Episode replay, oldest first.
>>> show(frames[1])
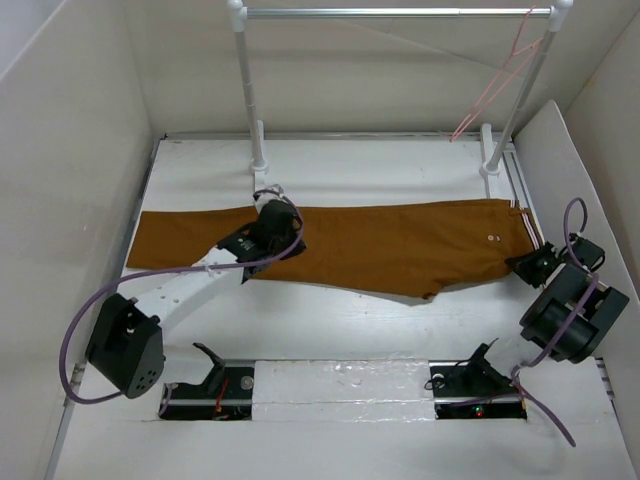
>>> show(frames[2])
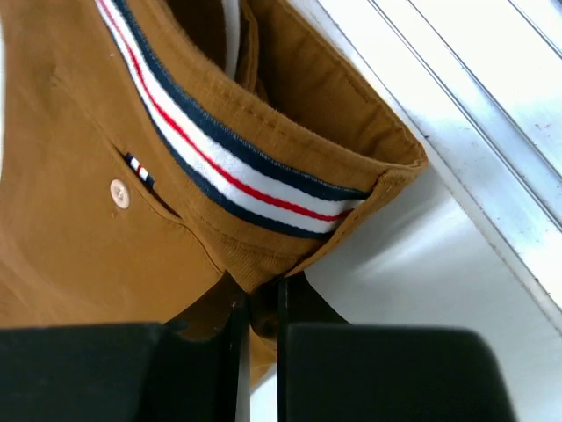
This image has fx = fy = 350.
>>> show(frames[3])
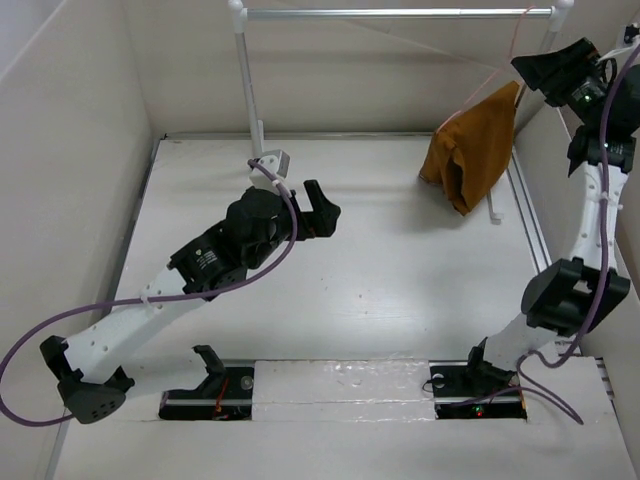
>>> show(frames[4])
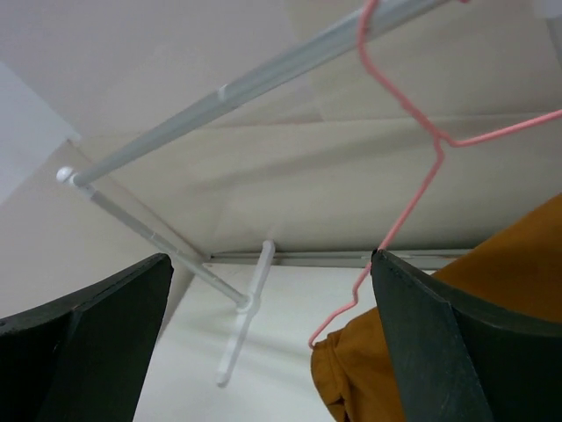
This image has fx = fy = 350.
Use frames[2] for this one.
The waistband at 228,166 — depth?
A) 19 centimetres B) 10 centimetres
B
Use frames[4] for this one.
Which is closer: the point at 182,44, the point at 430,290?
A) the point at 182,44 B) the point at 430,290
B
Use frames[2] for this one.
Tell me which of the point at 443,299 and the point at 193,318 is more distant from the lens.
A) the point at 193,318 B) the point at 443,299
B
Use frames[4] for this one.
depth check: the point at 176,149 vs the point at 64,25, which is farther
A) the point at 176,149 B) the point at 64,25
A
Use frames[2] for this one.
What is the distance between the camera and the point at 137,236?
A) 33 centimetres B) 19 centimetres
B
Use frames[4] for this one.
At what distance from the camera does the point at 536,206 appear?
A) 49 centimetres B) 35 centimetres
A
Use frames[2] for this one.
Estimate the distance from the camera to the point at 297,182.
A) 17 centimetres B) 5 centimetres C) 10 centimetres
C
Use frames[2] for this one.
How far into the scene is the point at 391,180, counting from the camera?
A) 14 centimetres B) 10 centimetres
B
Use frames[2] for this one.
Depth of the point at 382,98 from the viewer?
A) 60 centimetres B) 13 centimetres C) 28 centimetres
B
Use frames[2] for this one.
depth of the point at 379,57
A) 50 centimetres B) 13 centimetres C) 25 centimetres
B
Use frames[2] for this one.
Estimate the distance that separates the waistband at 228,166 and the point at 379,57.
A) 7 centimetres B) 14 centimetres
A
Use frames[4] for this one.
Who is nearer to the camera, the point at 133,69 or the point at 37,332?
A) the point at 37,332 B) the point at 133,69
A
